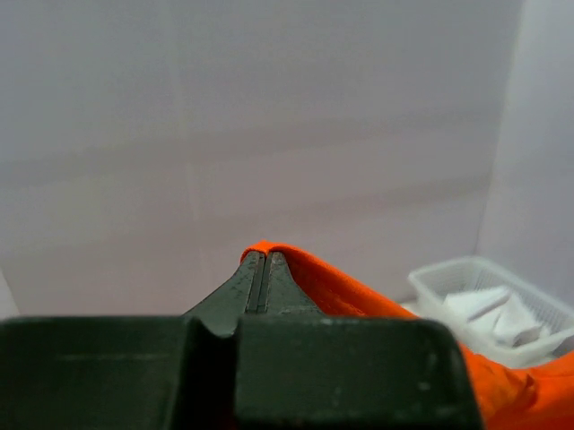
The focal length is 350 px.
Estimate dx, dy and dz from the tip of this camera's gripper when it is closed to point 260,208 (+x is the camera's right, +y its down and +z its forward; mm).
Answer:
(-39, -40, 650)

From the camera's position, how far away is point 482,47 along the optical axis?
80.3cm

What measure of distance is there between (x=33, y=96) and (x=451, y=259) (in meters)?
1.093

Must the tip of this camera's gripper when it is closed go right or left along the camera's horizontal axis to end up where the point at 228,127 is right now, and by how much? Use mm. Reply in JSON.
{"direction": "left", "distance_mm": 99}

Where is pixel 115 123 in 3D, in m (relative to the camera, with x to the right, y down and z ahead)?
(-0.302, -0.175, 0.641)

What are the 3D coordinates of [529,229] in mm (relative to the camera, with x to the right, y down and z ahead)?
(658, 30, 919)

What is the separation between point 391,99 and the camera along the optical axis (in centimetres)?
78.9

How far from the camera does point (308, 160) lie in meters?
0.789

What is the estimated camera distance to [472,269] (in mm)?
1068

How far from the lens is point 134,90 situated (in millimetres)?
629

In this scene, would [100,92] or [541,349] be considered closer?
[100,92]

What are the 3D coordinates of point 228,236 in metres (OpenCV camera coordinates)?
(-0.118, 0.042, 0.804)

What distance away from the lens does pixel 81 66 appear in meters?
0.591

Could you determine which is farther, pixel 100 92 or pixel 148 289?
pixel 148 289

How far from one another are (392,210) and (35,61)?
0.809 metres

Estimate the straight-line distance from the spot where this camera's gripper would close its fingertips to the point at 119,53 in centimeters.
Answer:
60.6

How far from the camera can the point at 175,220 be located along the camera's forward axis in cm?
75.1

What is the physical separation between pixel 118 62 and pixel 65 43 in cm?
8.1

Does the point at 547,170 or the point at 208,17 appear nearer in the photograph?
the point at 208,17

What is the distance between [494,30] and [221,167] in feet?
2.273

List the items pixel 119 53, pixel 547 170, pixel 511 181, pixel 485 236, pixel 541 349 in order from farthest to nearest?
pixel 485 236 → pixel 511 181 → pixel 547 170 → pixel 541 349 → pixel 119 53

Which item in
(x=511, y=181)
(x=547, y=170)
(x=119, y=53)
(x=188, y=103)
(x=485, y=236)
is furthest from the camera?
(x=485, y=236)

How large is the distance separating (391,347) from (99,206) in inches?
29.71

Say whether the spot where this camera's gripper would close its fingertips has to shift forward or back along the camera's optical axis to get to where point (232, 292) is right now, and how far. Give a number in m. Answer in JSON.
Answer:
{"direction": "back", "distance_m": 0.053}

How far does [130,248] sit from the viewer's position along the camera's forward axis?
2.442ft

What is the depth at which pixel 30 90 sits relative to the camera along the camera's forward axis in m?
0.583
